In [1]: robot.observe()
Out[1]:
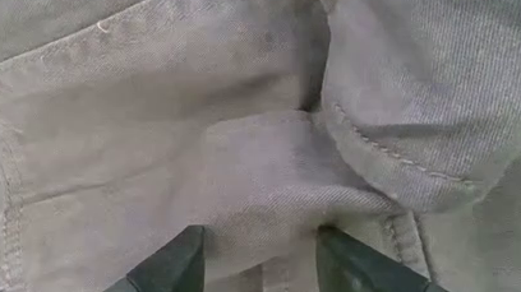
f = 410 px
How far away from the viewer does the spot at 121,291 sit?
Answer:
2.6 inches.
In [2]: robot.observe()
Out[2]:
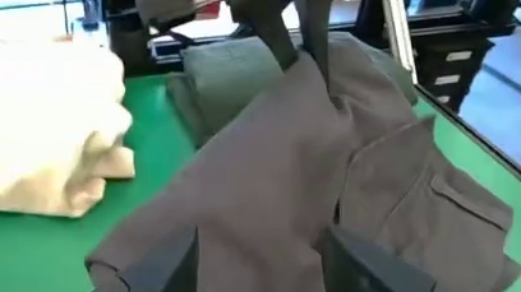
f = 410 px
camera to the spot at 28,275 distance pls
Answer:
12.3 inches.
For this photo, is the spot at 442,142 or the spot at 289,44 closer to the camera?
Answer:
The spot at 289,44.
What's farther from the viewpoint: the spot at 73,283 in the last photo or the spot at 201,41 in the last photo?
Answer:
The spot at 201,41 in the last photo.
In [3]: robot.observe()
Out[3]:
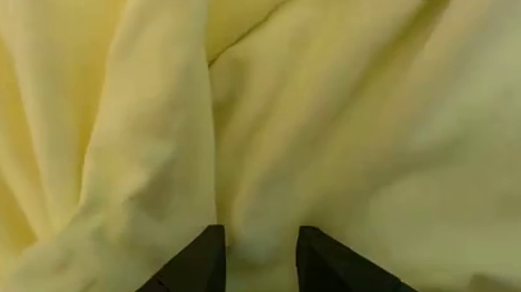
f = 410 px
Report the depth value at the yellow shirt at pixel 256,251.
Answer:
4.3 inches.
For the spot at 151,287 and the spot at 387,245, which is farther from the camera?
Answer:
The spot at 387,245.
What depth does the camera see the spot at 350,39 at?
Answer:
4.1 inches.
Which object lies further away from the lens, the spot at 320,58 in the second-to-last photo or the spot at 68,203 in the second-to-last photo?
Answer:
The spot at 68,203 in the second-to-last photo.
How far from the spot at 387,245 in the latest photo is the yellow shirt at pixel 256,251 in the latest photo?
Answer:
1.3 inches.
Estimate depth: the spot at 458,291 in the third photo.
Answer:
4.1 inches.
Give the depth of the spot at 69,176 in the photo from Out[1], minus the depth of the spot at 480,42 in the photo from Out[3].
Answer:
1.3 inches.
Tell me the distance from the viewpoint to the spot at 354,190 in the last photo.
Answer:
4.2 inches.
